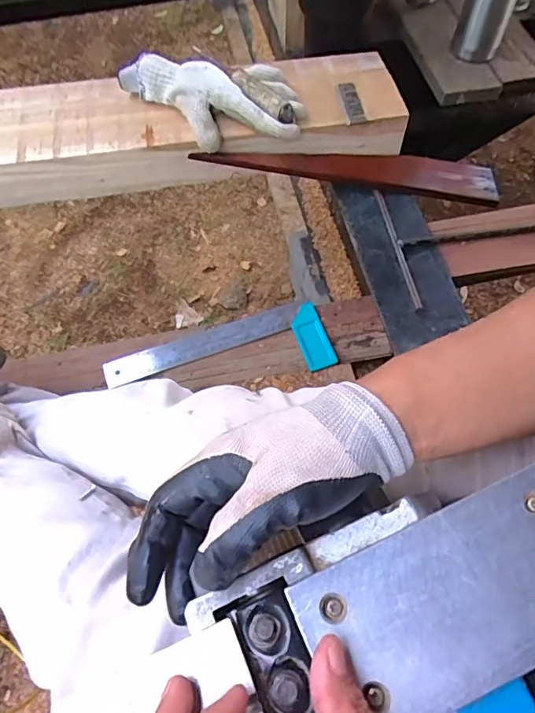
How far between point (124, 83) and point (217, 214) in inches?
50.67

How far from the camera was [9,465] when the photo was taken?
45.2cm

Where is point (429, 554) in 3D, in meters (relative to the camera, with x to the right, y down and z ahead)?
(0.079, 0.097, 0.242)

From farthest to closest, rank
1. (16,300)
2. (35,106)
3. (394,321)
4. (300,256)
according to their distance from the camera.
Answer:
(16,300) > (300,256) > (35,106) > (394,321)

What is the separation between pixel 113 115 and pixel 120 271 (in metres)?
1.186

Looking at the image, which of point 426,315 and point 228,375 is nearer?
point 426,315

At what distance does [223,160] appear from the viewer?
2.041 ft

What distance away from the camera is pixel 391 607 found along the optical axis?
23.5 centimetres

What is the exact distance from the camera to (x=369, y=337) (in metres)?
0.703

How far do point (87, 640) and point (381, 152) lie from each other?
0.643m

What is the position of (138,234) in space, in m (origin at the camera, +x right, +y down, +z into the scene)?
(-0.488, -0.464, 1.868)

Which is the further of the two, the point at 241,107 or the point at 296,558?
the point at 241,107

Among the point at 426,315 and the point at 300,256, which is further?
the point at 300,256

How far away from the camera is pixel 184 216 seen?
187.7cm

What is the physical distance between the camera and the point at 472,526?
246 mm

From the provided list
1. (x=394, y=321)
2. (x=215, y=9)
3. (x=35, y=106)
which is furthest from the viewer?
(x=215, y=9)

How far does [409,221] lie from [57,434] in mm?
496

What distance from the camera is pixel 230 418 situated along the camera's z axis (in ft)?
1.268

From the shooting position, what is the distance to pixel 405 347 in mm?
560

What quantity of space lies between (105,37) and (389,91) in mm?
2330

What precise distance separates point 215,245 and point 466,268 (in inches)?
52.13

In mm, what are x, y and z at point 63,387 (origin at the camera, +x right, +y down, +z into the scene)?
(-282, 43, 679)

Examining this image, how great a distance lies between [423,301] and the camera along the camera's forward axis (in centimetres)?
58.4
